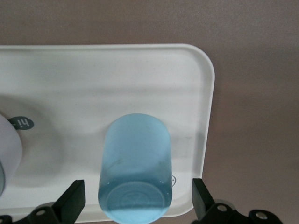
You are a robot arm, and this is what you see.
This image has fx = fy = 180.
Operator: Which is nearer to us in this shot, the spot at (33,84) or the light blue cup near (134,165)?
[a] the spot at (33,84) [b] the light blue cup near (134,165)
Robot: b
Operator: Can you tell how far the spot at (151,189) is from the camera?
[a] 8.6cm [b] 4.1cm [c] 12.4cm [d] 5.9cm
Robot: c
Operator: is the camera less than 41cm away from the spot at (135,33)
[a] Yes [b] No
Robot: a
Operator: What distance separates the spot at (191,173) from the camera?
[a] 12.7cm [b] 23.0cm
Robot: b
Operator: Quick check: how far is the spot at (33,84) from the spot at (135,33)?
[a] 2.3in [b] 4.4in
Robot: b
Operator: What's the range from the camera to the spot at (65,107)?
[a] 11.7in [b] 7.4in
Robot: b
